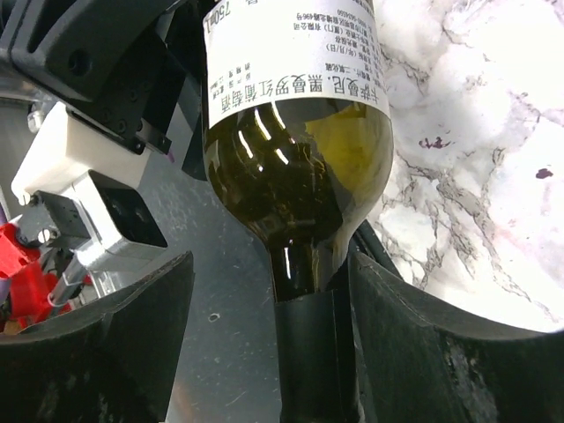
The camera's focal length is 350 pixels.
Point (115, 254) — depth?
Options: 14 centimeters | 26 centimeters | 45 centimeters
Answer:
14 centimeters
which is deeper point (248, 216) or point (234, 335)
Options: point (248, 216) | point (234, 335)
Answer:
point (234, 335)
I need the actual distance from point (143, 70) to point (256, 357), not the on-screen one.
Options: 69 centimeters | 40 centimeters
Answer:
40 centimeters
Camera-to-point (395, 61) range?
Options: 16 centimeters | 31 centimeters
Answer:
31 centimeters
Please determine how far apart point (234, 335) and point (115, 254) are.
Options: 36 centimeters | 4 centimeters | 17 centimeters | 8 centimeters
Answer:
36 centimeters
